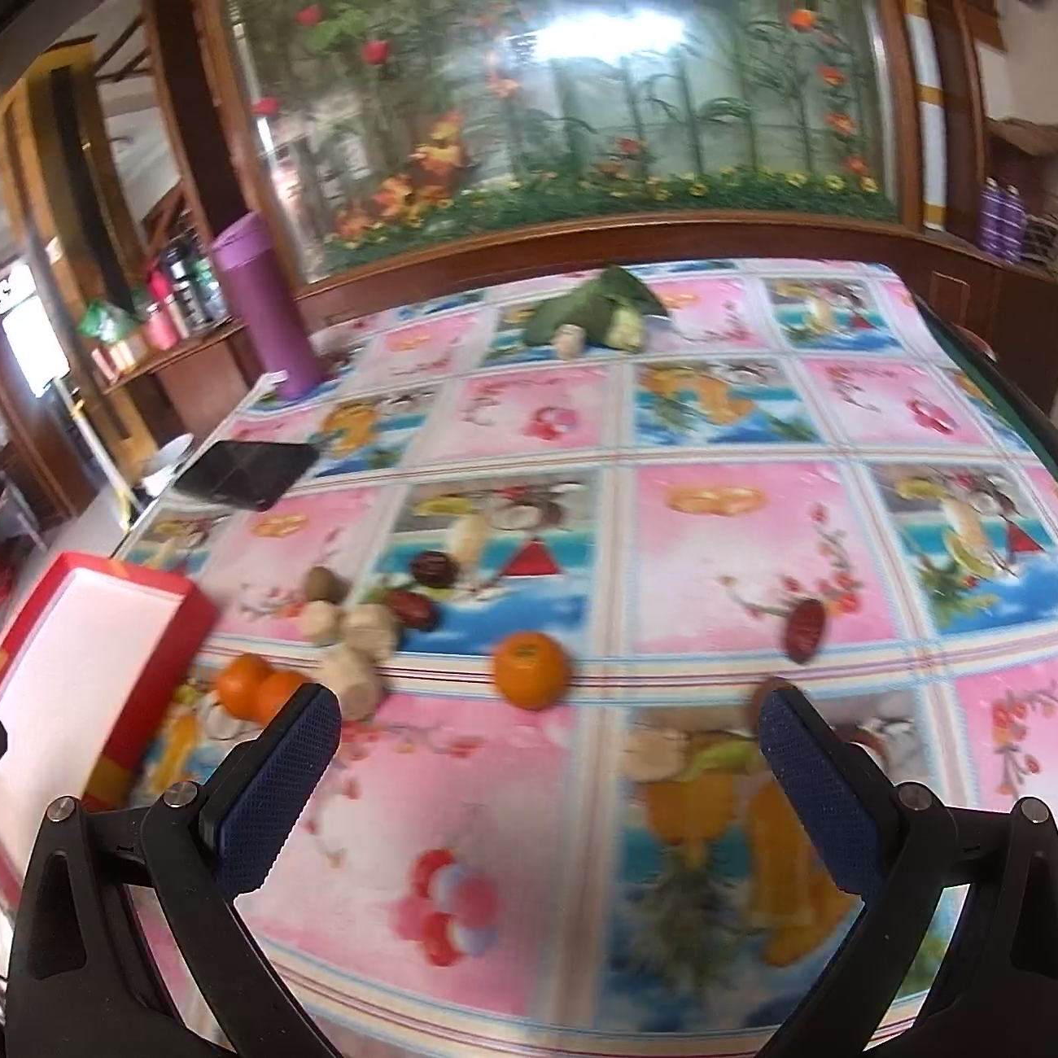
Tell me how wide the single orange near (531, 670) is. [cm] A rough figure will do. 3
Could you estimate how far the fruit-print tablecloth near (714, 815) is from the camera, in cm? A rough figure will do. 15
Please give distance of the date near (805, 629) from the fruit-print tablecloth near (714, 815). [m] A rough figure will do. 0.08
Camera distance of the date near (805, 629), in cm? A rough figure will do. 18
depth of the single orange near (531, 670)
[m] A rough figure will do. 0.18
